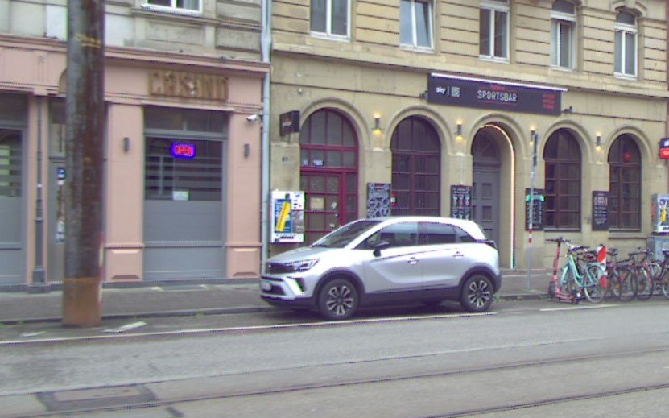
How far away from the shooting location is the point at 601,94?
67.6 ft

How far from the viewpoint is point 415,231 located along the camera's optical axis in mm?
12868

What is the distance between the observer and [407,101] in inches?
726

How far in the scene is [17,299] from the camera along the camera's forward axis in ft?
40.2

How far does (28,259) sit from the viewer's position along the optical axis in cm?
1476

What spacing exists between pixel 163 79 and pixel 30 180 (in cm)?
301

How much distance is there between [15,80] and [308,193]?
608cm

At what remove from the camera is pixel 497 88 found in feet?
62.7

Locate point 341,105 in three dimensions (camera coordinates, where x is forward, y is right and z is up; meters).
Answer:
(17.77, 0.20, 2.22)

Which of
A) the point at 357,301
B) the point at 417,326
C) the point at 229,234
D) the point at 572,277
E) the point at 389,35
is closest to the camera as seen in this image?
the point at 417,326

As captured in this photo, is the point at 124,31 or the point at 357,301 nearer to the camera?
the point at 357,301

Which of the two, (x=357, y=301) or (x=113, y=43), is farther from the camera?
(x=113, y=43)

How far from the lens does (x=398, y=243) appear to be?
12.7 metres

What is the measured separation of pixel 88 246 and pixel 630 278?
32.3 feet

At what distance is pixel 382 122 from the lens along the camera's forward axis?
17856 millimetres

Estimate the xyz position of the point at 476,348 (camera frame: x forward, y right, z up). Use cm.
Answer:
(775, 141, -133)

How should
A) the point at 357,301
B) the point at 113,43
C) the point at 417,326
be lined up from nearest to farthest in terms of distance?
the point at 417,326 → the point at 357,301 → the point at 113,43

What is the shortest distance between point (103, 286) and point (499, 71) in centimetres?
1068

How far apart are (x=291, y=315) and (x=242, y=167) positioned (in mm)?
6308

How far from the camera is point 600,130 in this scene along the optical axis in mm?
20534

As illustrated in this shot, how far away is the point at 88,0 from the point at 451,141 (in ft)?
31.1

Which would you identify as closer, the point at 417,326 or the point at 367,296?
the point at 417,326

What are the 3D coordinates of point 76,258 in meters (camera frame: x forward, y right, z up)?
(11.49, -3.56, -0.66)
